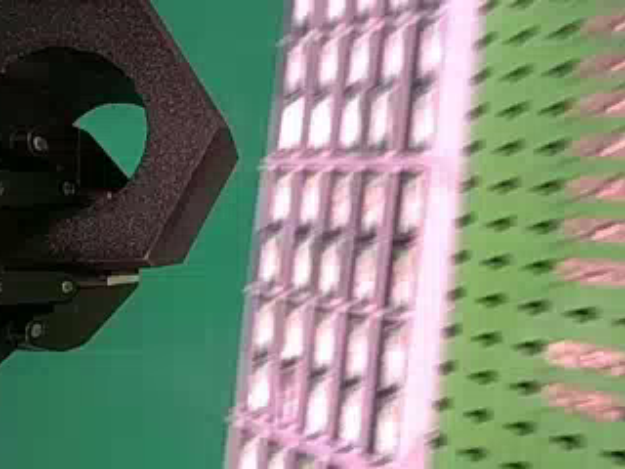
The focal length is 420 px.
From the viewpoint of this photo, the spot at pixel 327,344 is 19.0 inches away.
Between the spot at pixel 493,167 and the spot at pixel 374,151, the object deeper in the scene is the spot at pixel 493,167.
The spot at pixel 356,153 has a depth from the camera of 19.2 inches.
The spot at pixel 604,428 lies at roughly 18.6 inches from the camera.
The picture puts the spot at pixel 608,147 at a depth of 19.4 inches.
